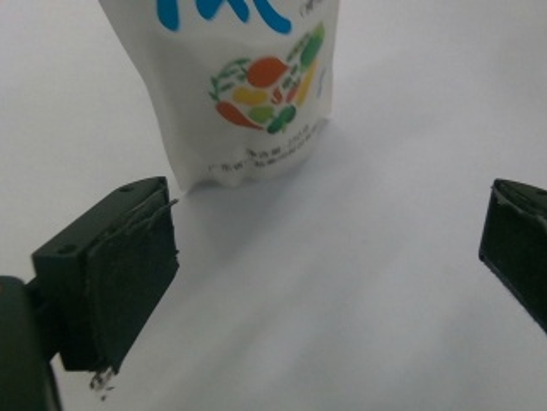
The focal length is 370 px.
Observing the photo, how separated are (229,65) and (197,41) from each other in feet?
0.04

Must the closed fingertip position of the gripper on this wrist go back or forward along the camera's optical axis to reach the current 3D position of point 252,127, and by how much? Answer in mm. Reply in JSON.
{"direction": "forward", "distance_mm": 44}

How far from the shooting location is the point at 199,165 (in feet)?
0.59

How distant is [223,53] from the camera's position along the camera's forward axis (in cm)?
12.0

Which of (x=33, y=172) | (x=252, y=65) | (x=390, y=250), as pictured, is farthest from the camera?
(x=33, y=172)

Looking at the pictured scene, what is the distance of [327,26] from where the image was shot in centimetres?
13.8

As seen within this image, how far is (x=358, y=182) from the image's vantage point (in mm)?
196

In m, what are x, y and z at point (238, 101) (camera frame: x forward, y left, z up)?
(0.139, 0.013, 0.038)

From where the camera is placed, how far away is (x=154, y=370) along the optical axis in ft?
0.52

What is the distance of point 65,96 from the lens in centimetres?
23.0

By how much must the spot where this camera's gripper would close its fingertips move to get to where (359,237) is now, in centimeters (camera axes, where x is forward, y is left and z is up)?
(7.1, -2.4, -1.4)

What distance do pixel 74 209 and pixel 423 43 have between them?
235mm

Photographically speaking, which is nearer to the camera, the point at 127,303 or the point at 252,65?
the point at 127,303

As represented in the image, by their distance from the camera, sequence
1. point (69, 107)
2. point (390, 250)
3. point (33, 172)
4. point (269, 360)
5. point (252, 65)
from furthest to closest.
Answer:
point (69, 107) → point (33, 172) → point (390, 250) → point (269, 360) → point (252, 65)

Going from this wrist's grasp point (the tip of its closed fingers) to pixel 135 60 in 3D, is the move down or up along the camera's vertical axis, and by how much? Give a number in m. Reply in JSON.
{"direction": "up", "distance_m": 0.050}

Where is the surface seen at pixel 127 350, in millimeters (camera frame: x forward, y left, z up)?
(79, 30, -30)

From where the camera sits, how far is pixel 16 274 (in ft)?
0.59

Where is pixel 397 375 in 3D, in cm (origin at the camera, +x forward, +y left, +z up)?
(15.2, -5.2, -7.2)

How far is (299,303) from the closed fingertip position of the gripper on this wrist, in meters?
0.07

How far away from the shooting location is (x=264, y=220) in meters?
0.19

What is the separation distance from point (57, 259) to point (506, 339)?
0.573 feet

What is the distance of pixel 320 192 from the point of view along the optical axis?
194 millimetres

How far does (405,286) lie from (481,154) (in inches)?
3.67

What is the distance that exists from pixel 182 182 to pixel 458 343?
0.15 metres

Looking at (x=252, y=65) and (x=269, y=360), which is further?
(x=269, y=360)

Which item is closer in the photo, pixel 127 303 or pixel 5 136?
pixel 127 303
